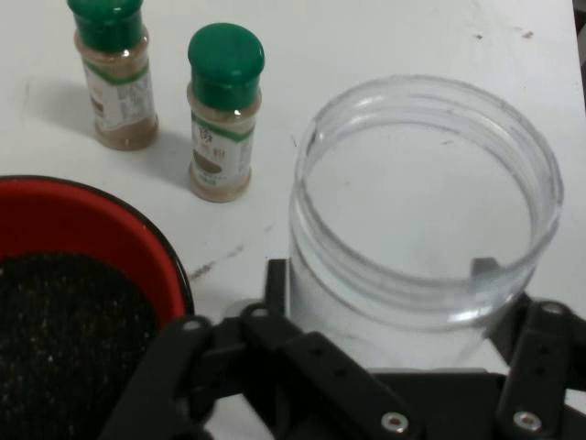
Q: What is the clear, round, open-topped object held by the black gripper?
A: A transparent plastic jar
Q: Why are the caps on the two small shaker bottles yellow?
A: They aren't yellow; they're green
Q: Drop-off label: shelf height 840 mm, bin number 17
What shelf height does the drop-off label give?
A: The label gives a shelf height of 840 mm.
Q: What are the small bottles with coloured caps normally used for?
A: Holding and shaking out seasoning
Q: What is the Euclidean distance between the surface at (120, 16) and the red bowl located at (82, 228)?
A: 11 centimeters
